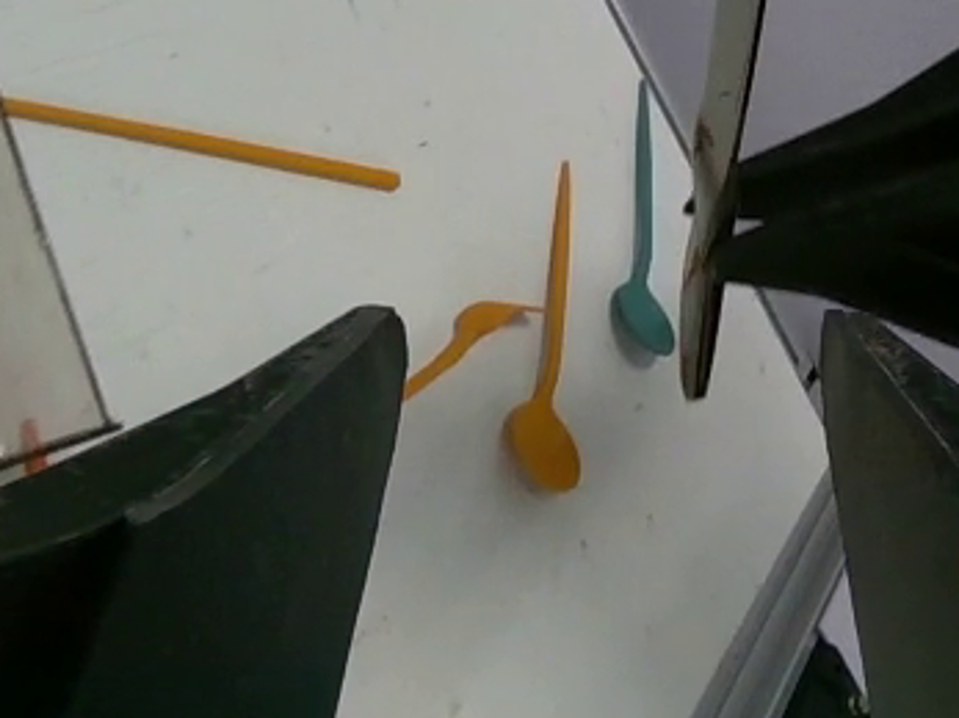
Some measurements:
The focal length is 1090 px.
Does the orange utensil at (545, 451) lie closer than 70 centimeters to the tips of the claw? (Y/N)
Y
